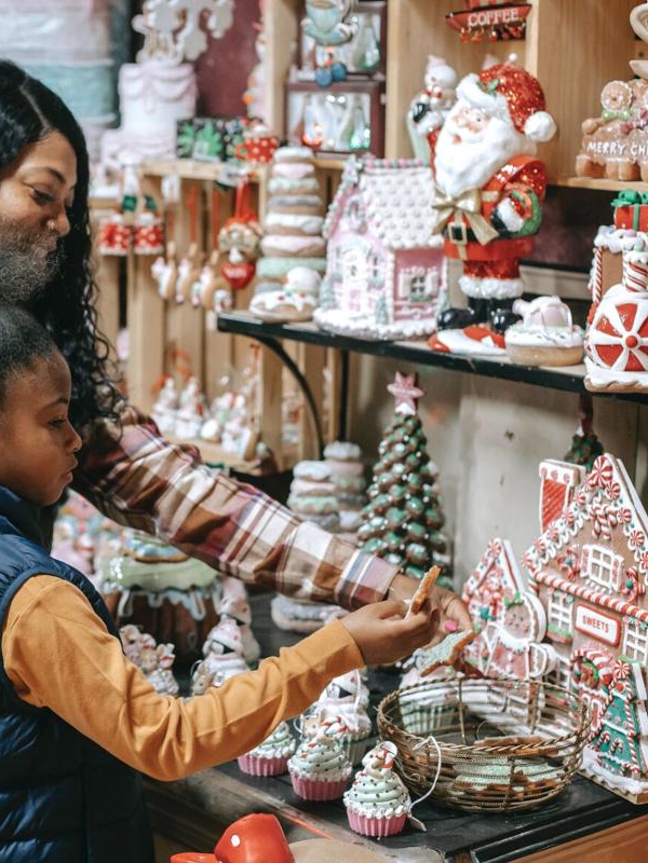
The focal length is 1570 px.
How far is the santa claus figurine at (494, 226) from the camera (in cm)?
214.6
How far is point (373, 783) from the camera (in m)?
1.88
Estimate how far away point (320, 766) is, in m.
1.98
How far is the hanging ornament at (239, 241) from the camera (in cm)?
275.6
